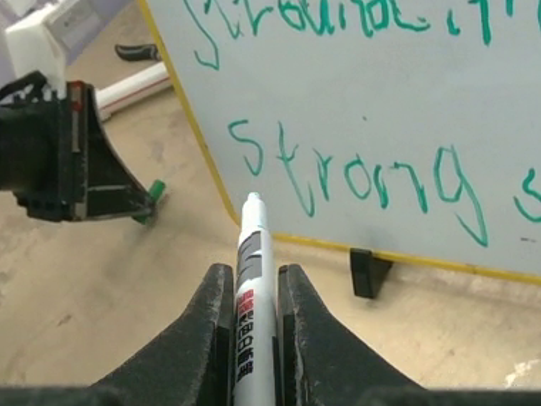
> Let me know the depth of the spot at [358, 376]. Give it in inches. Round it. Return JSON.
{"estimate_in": 4}
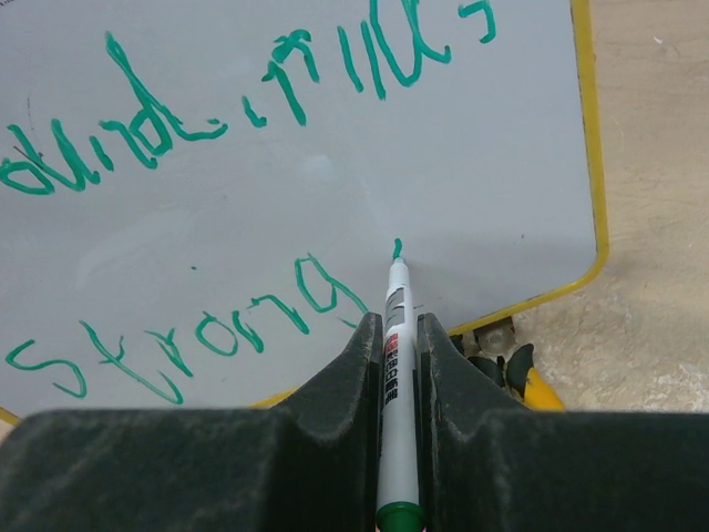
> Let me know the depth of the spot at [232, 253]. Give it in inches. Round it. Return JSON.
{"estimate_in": 8}
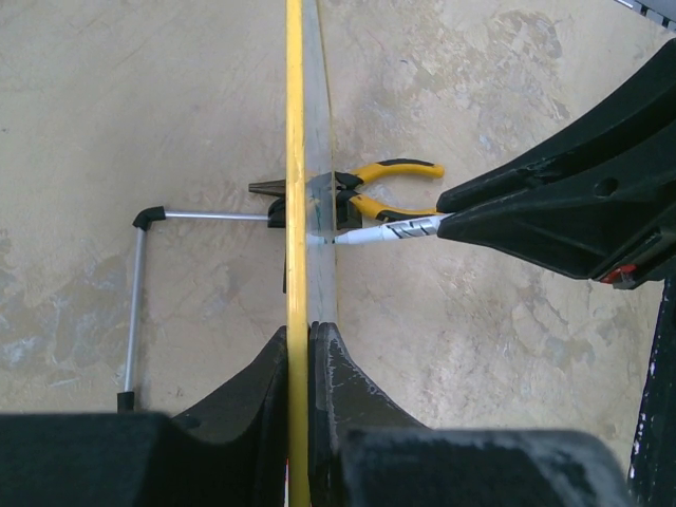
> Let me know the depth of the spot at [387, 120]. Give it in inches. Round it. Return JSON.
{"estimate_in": 16}
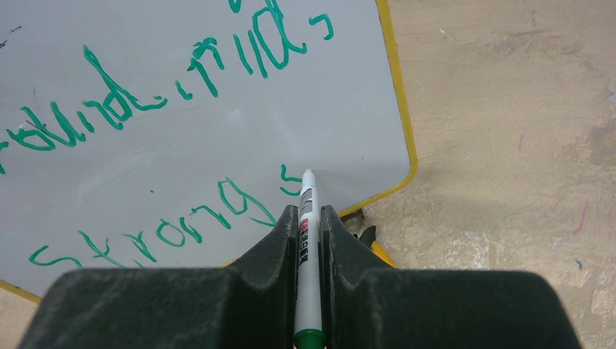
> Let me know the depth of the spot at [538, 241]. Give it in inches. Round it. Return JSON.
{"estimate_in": 9}
